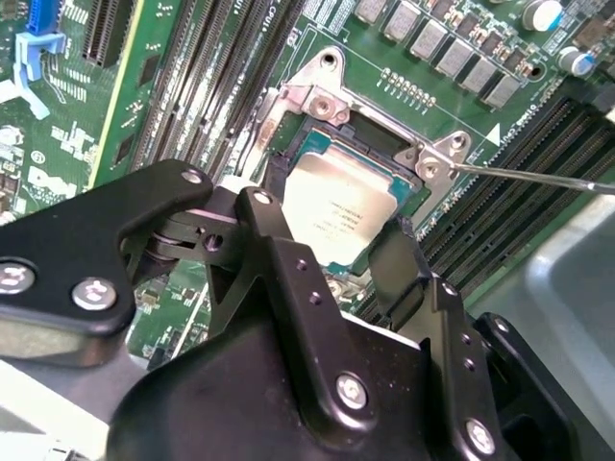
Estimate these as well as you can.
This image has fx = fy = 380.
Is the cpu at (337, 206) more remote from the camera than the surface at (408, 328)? Yes.
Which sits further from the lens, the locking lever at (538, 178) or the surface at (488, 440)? The locking lever at (538, 178).
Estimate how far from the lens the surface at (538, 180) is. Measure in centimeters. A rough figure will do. Around 11 cm.
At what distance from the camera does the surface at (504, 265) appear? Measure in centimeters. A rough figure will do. Around 17 cm.
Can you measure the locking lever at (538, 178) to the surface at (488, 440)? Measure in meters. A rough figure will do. Around 0.07 m.
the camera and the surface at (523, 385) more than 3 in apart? Yes.
